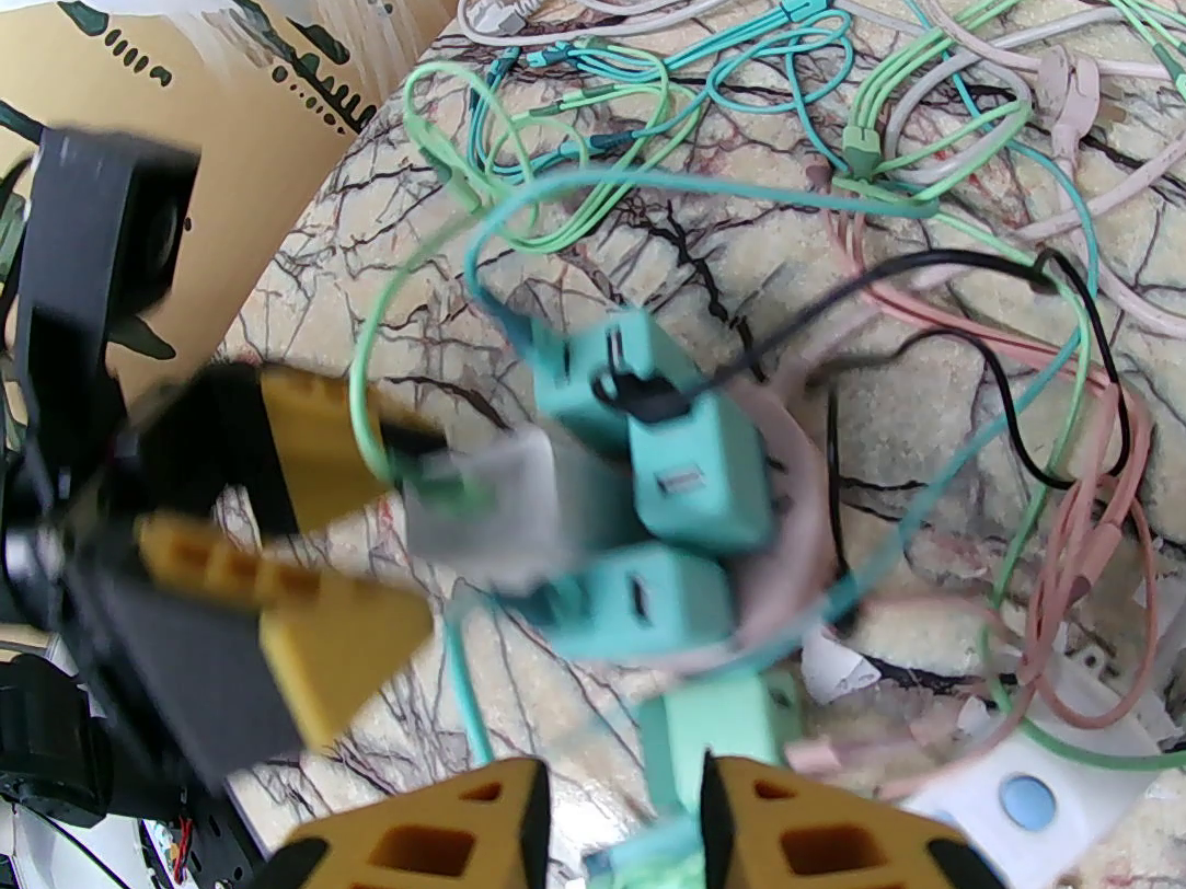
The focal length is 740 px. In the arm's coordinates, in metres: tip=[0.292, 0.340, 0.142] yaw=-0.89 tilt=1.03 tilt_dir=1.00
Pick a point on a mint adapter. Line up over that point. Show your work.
Mint adapter: at (718, 728)
Going straight down, the gripper lands at: (853, 709)
Error right in the picture ≈ -0.032 m
Error up in the picture ≈ -0.002 m
Picture right, in the arm's axes = (cos(yaw), sin(yaw)) = (cos(-0.89), sin(-0.89)) = (0.629, -0.777)
Picture up, in the arm's axes = (-sin(yaw), cos(yaw)) = (0.777, 0.629)
Move = error right * picture right + error up * picture up = -0.032 * (0.629, -0.777) + (-0.002) * (0.777, 0.629) = (-0.022, 0.024) m
Goal = tip + move = (0.292, 0.340) + (-0.022, 0.024) = (0.270, 0.364) m
Length of the move = sqrt((-0.022)^2 + 0.024^2) = 0.033 m
Lined up before the move (within 0.02 m)? 0.033 >= 0.02, so no
